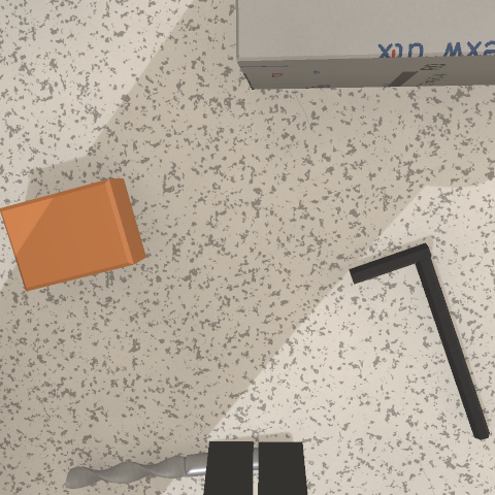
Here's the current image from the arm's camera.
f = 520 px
1. Let me know the depth of the drill bit at pixel (142,470). A rough figure will do. Don't use digits.
two hundred twelve millimetres
2. Do we move right or left to line up with the drill bit at pixel (142,470)?
left
3. Determine the axial distance between the fingertips and the box at pixel (406,41). A rough figure will do. Don't use digits.
sixty-four millimetres
4. From the tips of the fingers, how far forward along the approach axis is the block at pixel (73,233)? A rough figure will do. Don't use digits.
eighty-seven millimetres
5. What movement along the gripper's own three axes takes its tips to point (405,205)? A rough figure will do. Don't use digits.
right fifty-six millimetres, up twenty-eight millimetres, forward one hundred millimetres
6. How far does the arm still need to advance before the fingertips are even with the hex key at pixel (440,320)? A rough figure will do. Don't use digits.
eighty-one millimetres
7. how to center the jaws on the block at pixel (73,233)? left or right, up or down, how much
A rough figure will do. Don't use digits.
left sixty-six millimetres, up twenty-two millimetres
